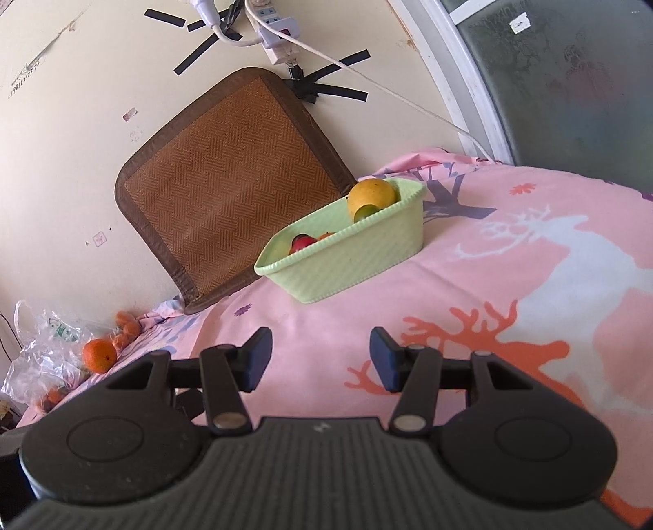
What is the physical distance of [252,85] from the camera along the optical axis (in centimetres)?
46.0

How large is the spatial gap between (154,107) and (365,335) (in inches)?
21.66

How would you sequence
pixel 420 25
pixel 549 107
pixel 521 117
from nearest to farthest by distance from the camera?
pixel 549 107 → pixel 521 117 → pixel 420 25

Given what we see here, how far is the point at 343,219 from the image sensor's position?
0.40 m

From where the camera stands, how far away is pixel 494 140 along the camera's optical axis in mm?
447

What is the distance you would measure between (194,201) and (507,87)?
571mm

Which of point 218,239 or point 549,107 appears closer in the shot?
point 549,107

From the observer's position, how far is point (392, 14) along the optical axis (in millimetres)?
454

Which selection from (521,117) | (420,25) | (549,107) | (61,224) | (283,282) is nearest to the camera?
(283,282)

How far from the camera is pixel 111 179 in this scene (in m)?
0.49

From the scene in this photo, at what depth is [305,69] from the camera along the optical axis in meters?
0.48

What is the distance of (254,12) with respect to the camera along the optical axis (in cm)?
38.9

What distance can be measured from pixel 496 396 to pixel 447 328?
115mm

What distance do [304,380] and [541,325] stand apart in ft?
0.49

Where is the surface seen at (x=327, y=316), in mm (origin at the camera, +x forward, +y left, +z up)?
(249, -7, -46)

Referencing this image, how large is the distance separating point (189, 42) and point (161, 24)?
0.09 metres

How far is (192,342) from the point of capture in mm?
345

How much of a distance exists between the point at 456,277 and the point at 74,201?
2.293 ft

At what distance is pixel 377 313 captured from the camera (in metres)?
0.22

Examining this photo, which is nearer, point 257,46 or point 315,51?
point 315,51

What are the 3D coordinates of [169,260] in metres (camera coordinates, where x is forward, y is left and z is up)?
(0.545, 0.289, 0.002)

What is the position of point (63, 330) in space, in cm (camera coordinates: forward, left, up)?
(46.2, 53.8, -14.6)
